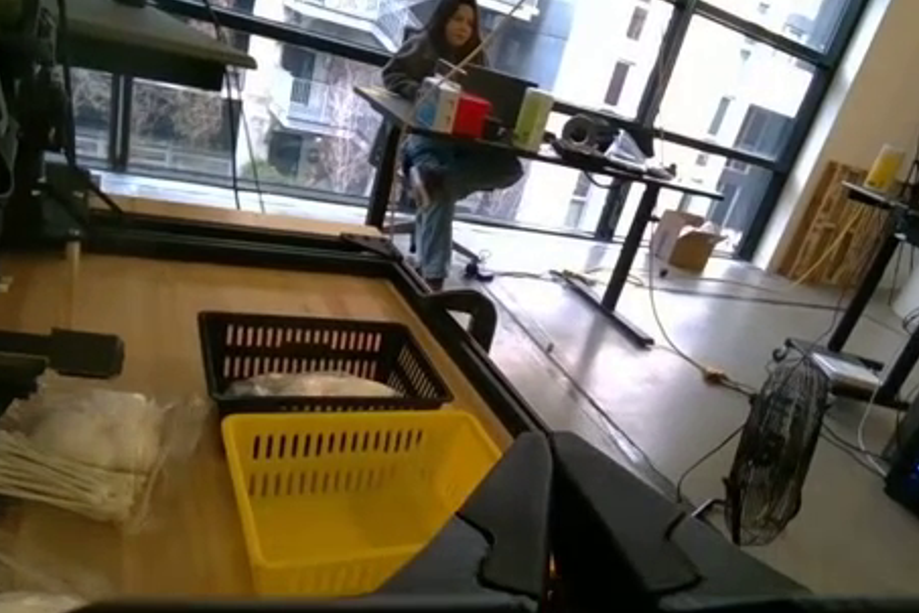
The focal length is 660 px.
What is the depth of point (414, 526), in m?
0.393
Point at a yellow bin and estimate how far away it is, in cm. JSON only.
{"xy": [351, 480], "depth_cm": 39.9}
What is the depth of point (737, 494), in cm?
169.0
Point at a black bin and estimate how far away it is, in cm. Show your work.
Pixel: (252, 344)
Edges: (205, 364), (424, 356)
Apparent size = √((424 - 205)² + (364 - 356)²) = 219 px
Actual size ≈ 15.5 cm
Distance from the camera = focal length × actual size / apparent size = 660 × 15.5 / 219 = 46.7 cm
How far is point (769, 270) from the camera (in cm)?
538.9
